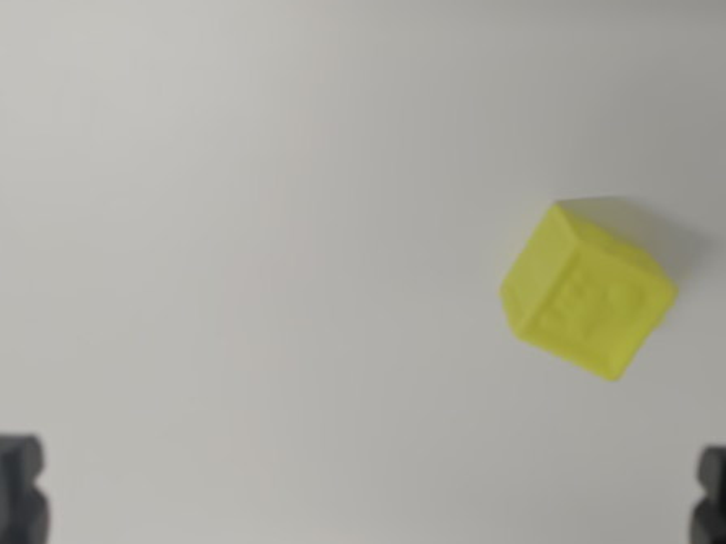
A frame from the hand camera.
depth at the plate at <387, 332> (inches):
No plate visible.
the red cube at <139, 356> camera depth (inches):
Can't see any red cube.
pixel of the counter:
<201, 142>
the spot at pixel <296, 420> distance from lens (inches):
18.2
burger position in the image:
Can't see any burger.
